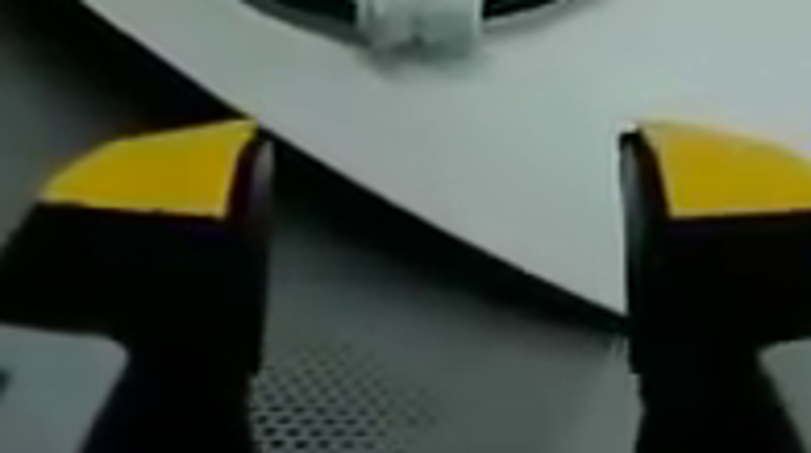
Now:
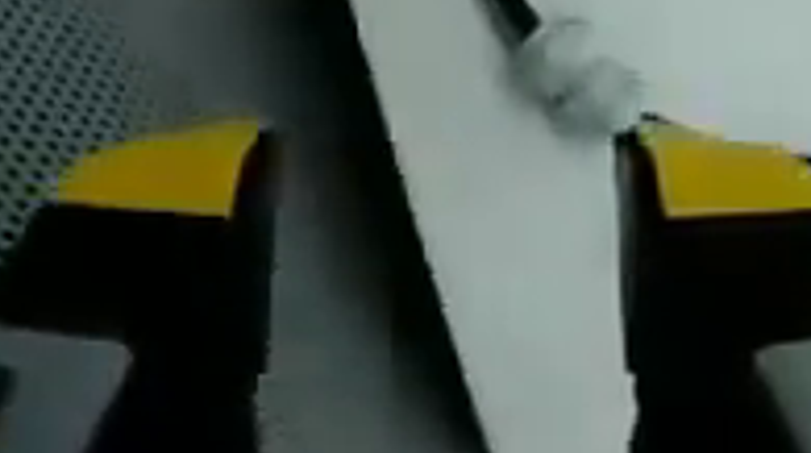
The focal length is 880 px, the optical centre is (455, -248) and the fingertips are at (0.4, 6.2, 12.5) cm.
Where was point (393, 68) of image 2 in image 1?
[275, 110]
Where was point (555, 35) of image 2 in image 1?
out of view
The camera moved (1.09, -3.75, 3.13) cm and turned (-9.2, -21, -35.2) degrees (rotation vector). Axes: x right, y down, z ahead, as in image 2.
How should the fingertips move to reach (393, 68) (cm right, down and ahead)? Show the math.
Match in image 1: (275, 110)
Lens distortion: significant, but it mostly cancels in the depth
Corrected for the turn = (275, 110) rotated by (9.2, 21, 35.2) degrees = (464, -111)
Shift in y = -111 − 68 = -179 px
Pixels from centre = -111 − (-248) = 137 px
Depth = (focal length × move down − pixels from centre × move ahead) / shift = (880 × (-3.75) − 137 × 3.13) / (-179) = (-3300 − 428.81) / (-179) = -3728.81 / (-179) = 20.8 cm
Right of the camera ≈ -1.6 cm
Down from the camera ≈ 7.9 cm
From the fingertips = (right, down, depth) − fingertips = (-1.6, 7.9, 20.8) − (0.4, 6.2, 12.5) = (-2.0, 1.7, 8.3) cm
If I closed now, would that point be between the fingertips? no
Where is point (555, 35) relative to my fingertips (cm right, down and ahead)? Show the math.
Match in image 1: out of view, so can't triangulate
Depth by eye ≈ 20.7 cm
Right of the camera ≈ 2.4 cm
Down from the camera ≈ 7.0 cm
From the fingertips = (right, down, depth) − fingertips = (2.4, 7.0, 20.7) − (0.4, 6.2, 12.5) = (2.0, 0.8, 8.2) cm
If I closed now, would that point be between the fingertips? no
